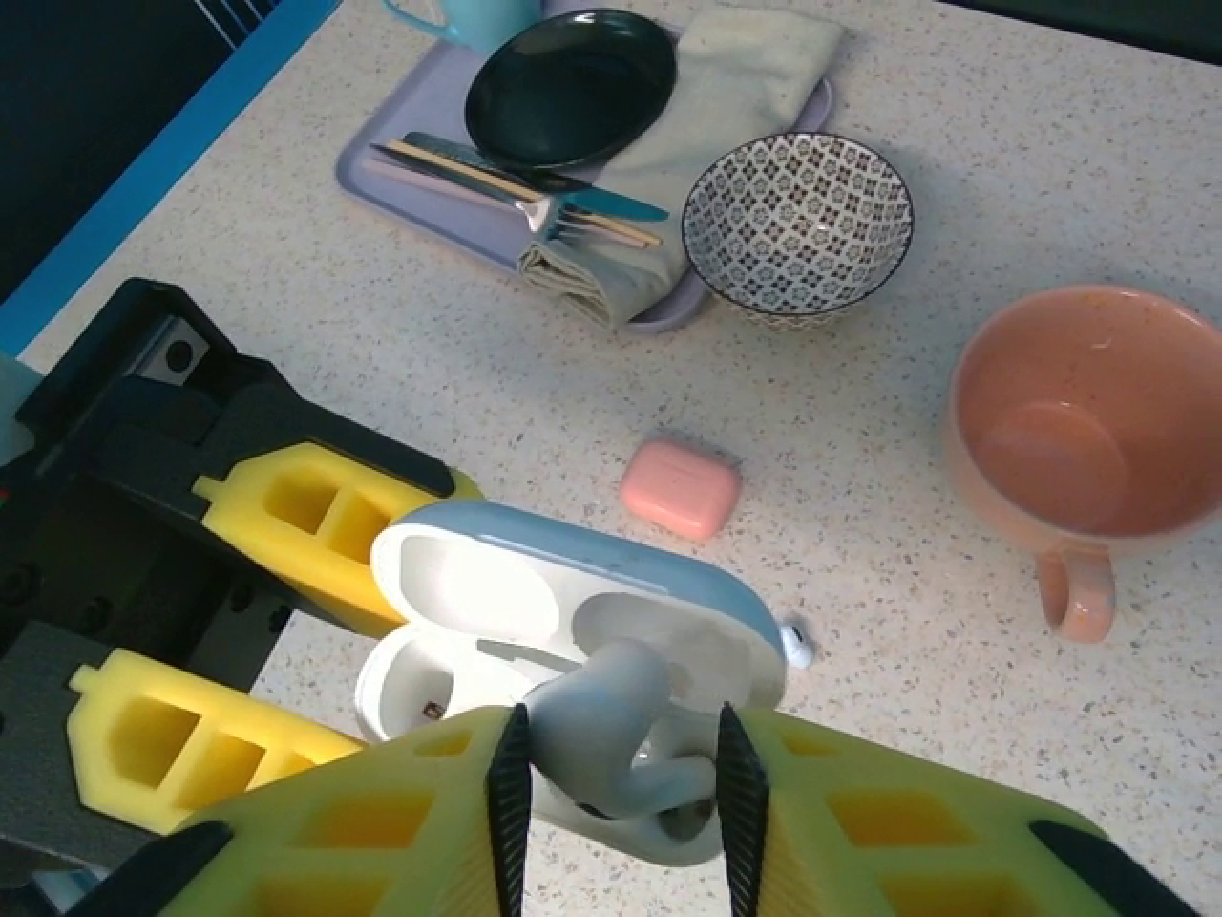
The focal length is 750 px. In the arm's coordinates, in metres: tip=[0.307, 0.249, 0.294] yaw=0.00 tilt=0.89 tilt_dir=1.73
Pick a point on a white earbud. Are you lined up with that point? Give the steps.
White earbud: pixel (615, 711)
Spot straight below the gripper: (625, 744)
Error right in the picture: about -0.001 m
Error up in the picture: about 0.004 m
Picture right, in the arm's axes = (cos(yaw), sin(yaw)) = (cos(0.00), sin(0.00)) = (1.000, 0.000)
Picture up, in the arm's axes = (-sin(yaw), cos(yaw)) = (0.000, 1.000)
Move = error right * picture right + error up * picture up = -0.001 * (1.000, 0.000) + 0.004 * (0.000, 1.000) = (-0.001, 0.004) m
New position = tip + move = (0.307, 0.249) + (-0.001, 0.004) = (0.306, 0.253) m
Distance to move = sqrt((-0.001)^2 + 0.004^2) = 0.004 m
Lined up (within 0.02 m)? 0.004 < 0.02, so yes
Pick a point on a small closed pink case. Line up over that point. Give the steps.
Small closed pink case: pixel (680, 488)
Spot straight below the gripper: (625, 744)
Error right in the picture: about -0.019 m, after correcting for the viewing angle (in raw pixels, the point is right of the landing spot)
Error up in the picture: about 0.141 m
Picture right, in the arm's axes = (cos(yaw), sin(yaw)) = (cos(0.00), sin(0.00)) = (1.000, 0.000)
Picture up, in the arm's axes = (-sin(yaw), cos(yaw)) = (0.000, 1.000)
Move = error right * picture right + error up * picture up = -0.019 * (1.000, 0.000) + 0.141 * (0.000, 1.000) = (-0.019, 0.141) m
New position = tip + move = (0.307, 0.249) + (-0.019, 0.141) = (0.288, 0.390) m
Distance to move = sqrt((-0.019)^2 + 0.141^2) = 0.142 m
Already lined up (within 0.02 m)? 0.142 >= 0.02, so no
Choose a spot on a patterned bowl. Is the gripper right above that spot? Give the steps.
Patterned bowl: pixel (797, 220)
Spot straight below the gripper: (625, 744)
Error right in the picture: about 0.057 m
Error up in the picture: about 0.301 m
Picture right, in the arm's axes = (cos(yaw), sin(yaw)) = (cos(0.00), sin(0.00)) = (1.000, 0.000)
Picture up, in the arm's axes = (-sin(yaw), cos(yaw)) = (0.000, 1.000)
Move = error right * picture right + error up * picture up = 0.057 * (1.000, 0.000) + 0.301 * (0.000, 1.000) = (0.057, 0.301) m
New position = tip + move = (0.307, 0.249) + (0.057, 0.301) = (0.364, 0.550) m
Distance to move = sqrt(0.057^2 + 0.301^2) = 0.306 m
Lined up (within 0.02 m)? 0.306 >= 0.02, so no
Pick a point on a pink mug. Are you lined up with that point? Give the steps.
Pink mug: pixel (1070, 421)
Spot straight below the gripper: (625, 744)
Error right in the picture: about 0.176 m
Error up in the picture: about 0.163 m
Picture right, in the arm's axes = (cos(yaw), sin(yaw)) = (cos(0.00), sin(0.00)) = (1.000, 0.000)
Picture up, in the arm's axes = (-sin(yaw), cos(yaw)) = (0.000, 1.000)
Move = error right * picture right + error up * picture up = 0.176 * (1.000, 0.000) + 0.163 * (0.000, 1.000) = (0.176, 0.163) m
New position = tip + move = (0.307, 0.249) + (0.176, 0.163) = (0.483, 0.412) m
Distance to move = sqrt(0.176^2 + 0.163^2) = 0.240 m
Lined up (within 0.02 m)? 0.240 >= 0.02, so no
